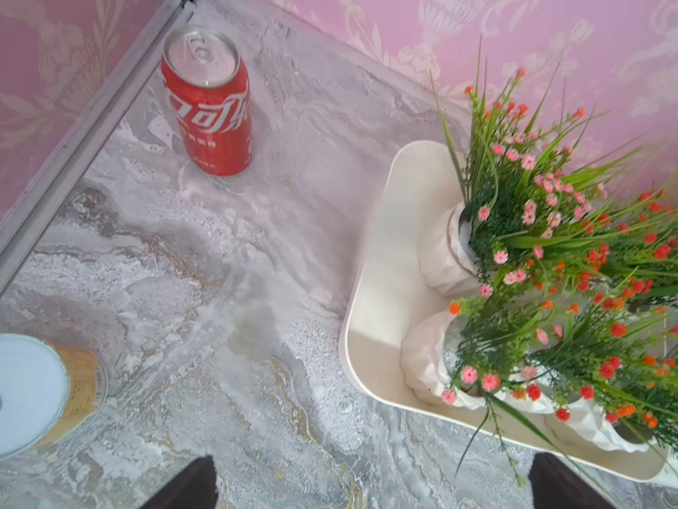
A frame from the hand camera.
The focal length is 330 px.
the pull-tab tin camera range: 0.208 metres
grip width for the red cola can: 0.062 metres
